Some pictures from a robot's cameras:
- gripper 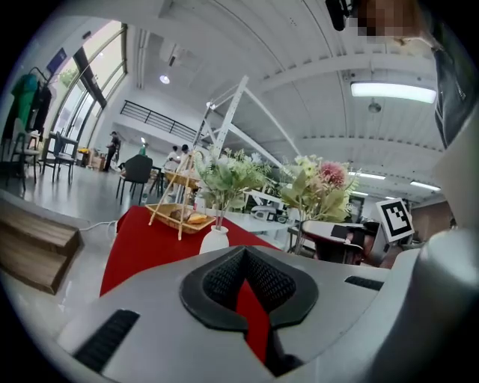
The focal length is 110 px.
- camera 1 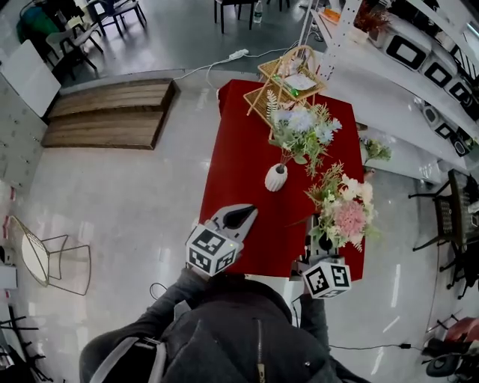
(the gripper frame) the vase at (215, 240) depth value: 213 millimeters.
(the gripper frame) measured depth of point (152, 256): 214 millimeters.
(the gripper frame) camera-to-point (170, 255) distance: 246 millimeters.
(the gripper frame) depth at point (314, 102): 1513 millimeters.
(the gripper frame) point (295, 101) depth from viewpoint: 1639 millimeters.
